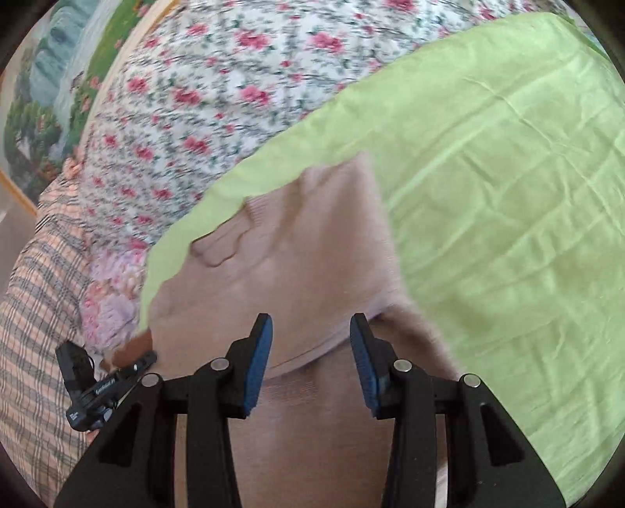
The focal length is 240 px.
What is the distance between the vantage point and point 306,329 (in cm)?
18.4

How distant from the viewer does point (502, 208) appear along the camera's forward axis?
13.4 centimetres

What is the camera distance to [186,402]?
0.062m

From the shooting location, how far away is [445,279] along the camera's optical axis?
0.148 m

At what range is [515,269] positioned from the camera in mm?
112

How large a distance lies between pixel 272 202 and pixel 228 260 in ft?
0.355

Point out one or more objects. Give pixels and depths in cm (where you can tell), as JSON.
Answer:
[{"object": "plaid cloth", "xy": [35, 312]}, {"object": "sweater", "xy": [312, 254], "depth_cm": 21.5}, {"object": "floral bedcover", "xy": [233, 77], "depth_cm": 29.7}, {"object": "green sheet", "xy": [507, 195], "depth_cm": 13.4}]

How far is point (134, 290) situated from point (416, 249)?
0.739m

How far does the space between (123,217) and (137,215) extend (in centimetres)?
6.2

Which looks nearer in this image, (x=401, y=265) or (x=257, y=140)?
(x=401, y=265)

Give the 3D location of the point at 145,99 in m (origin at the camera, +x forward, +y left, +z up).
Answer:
(0.287, 0.302, 0.289)

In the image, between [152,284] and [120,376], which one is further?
[152,284]

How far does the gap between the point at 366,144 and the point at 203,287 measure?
0.310 metres

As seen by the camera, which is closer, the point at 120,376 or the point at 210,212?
the point at 120,376

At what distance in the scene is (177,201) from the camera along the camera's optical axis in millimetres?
488

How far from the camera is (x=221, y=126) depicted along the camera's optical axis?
0.364m

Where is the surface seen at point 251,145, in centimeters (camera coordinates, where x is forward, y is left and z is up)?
(39.5, 10.6, 20.2)

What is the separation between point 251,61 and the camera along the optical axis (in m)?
0.282
